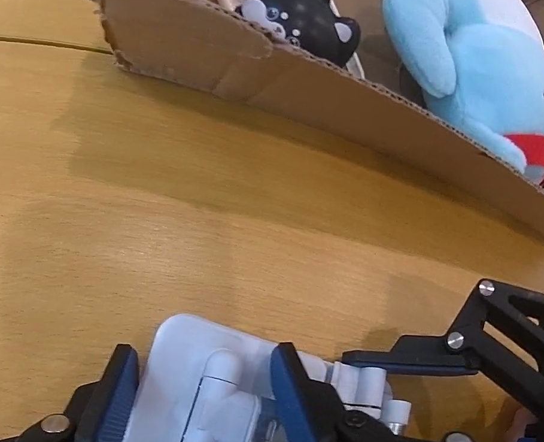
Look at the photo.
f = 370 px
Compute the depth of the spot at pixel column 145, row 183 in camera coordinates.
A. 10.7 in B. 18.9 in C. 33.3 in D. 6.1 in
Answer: D.
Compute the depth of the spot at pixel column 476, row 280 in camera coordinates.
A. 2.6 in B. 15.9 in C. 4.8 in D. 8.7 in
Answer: D.
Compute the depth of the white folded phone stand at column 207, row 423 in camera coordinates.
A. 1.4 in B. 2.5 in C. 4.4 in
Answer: C.
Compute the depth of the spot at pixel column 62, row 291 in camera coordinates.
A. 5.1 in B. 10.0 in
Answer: A.
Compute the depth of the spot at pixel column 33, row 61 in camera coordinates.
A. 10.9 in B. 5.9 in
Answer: B.
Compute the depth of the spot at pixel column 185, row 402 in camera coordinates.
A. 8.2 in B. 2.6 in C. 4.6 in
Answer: C.
